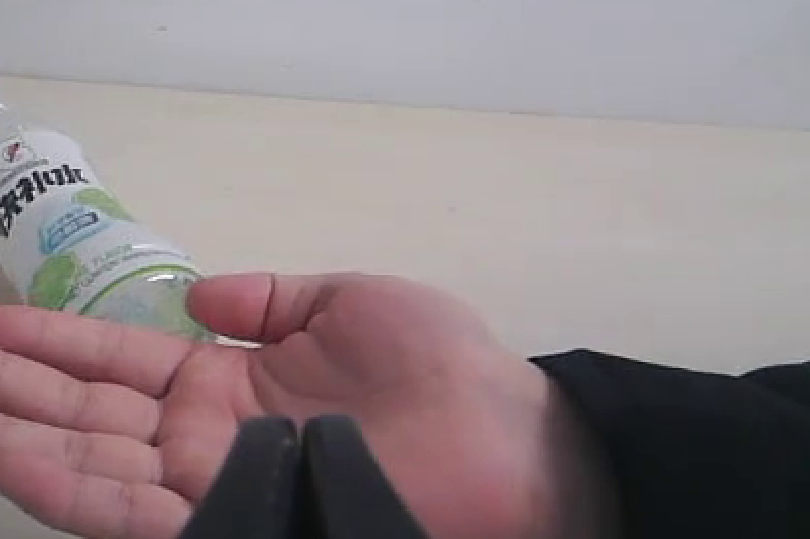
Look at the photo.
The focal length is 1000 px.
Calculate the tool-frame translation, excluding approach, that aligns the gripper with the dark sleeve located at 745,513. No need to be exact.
right: 4 inches, down: 3 inches
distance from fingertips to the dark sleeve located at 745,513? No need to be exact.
6 inches
